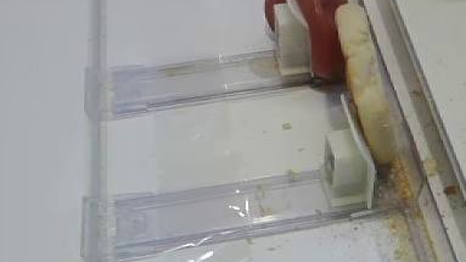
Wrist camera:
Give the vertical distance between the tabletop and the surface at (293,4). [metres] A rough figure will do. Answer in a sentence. Its height is 0.05 m.
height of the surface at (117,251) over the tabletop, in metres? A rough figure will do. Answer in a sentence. It's 0.00 m up.
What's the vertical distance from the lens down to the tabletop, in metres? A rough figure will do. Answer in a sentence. The camera is at 0.28 m.
